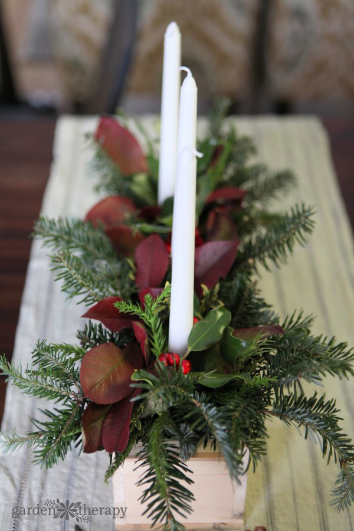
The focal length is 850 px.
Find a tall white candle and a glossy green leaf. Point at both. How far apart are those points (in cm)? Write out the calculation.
Tall white candle: at (183, 252), depth: about 74.8 cm
Glossy green leaf: at (223, 379), depth: about 76.3 cm
Offset in the image plane: about 11.9 cm
Depth offset = 76.3 - 74.8 = 1.5 cm
Straight-line distance = sqrt(offset in the image plane^2 + depth offset^2) = sqrt(11.9^2 + 1.5^2) = 12.0 cm
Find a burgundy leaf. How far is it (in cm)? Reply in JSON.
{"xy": [118, 425], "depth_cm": 75.7}
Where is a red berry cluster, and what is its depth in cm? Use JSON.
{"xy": [176, 360], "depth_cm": 78.5}
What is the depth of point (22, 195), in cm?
127.7
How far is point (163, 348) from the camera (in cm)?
81.4
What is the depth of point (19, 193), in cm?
127.9
